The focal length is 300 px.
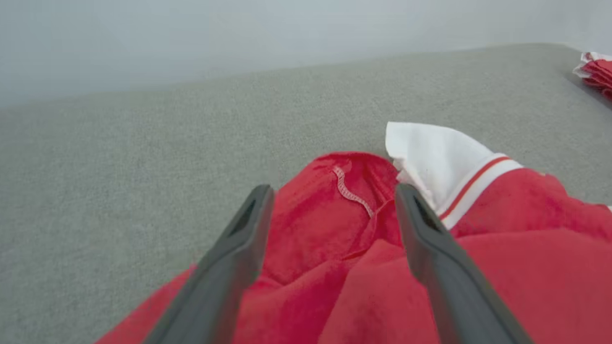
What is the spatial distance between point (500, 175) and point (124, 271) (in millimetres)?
225

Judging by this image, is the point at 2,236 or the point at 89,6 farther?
the point at 89,6

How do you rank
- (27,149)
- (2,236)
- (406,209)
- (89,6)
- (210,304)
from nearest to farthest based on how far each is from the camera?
1. (210,304)
2. (406,209)
3. (2,236)
4. (27,149)
5. (89,6)

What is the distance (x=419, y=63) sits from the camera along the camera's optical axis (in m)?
0.38

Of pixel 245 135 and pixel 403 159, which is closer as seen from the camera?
pixel 403 159

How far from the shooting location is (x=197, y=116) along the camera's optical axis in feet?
0.94

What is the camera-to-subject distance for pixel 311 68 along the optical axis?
36.9cm

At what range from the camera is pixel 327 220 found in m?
0.21

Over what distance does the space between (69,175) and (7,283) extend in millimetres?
81

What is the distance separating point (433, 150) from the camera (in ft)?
0.66

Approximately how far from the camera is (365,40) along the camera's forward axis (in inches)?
25.18

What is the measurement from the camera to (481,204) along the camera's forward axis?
17.2cm

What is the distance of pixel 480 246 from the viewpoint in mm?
149

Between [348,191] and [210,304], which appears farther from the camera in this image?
[348,191]

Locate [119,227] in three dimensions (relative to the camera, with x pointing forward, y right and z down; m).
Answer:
(0.204, -0.119, 0.035)

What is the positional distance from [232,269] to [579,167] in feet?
1.07

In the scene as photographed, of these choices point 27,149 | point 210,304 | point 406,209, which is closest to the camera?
point 210,304

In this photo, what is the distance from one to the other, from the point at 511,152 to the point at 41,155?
0.39 meters

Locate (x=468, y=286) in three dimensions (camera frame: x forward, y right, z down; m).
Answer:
(0.065, 0.035, 0.025)

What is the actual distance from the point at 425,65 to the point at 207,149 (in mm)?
294

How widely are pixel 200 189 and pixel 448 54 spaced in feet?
1.25

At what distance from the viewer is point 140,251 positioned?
0.637 ft

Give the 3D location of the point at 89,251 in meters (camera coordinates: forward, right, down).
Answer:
(0.193, -0.130, 0.047)
